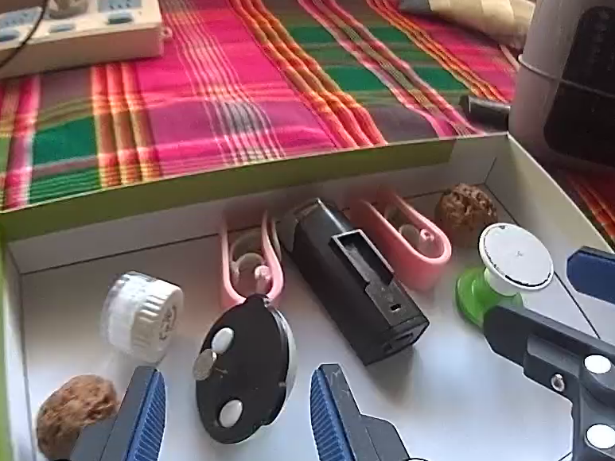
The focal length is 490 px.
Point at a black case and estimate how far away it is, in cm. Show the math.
Position in the image: (352, 283)
Endpoints: (320, 302), (383, 257)
Span in the image = √((383 - 320)² + (302 - 257)²) = 77 px
Actual span ≈ 2.8 cm
Depth = focal length × actual span / span in the image = 490 × 2.8 / 77 = 17.8 cm
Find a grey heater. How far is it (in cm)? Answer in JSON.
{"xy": [598, 72], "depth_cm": 20.7}
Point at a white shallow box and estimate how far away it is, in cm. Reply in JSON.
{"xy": [468, 416], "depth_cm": 15.6}
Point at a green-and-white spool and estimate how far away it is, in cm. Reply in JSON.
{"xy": [503, 271], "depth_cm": 16.0}
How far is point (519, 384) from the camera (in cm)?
16.5
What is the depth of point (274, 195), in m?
0.196
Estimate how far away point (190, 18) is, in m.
0.377
